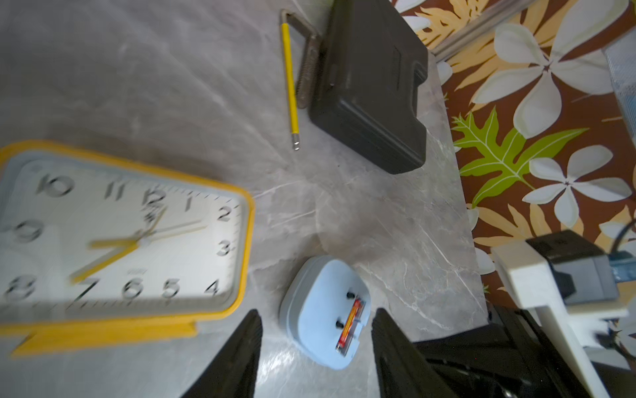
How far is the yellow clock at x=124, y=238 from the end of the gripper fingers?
14 cm
